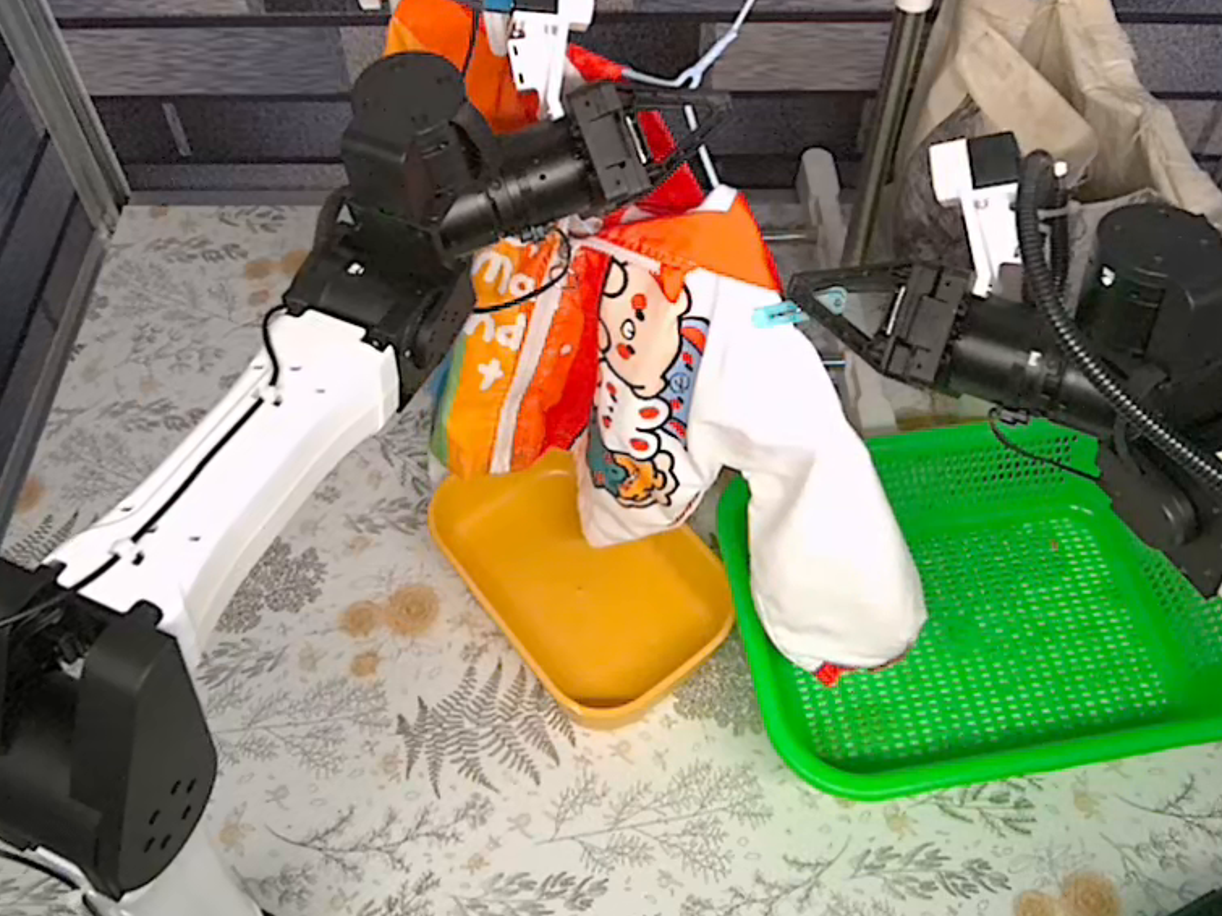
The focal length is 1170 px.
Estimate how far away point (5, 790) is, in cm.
47.3
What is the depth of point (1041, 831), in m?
0.839
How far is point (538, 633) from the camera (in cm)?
94.3
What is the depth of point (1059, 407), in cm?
60.4
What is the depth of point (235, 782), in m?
0.861
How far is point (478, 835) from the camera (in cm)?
83.9
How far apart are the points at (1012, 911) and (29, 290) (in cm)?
100.8
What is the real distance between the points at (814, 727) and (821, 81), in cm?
60.5
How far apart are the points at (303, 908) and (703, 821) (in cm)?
28.3
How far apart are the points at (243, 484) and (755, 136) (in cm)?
82.6
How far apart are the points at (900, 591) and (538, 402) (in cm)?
29.2
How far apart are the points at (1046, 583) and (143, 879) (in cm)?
72.5
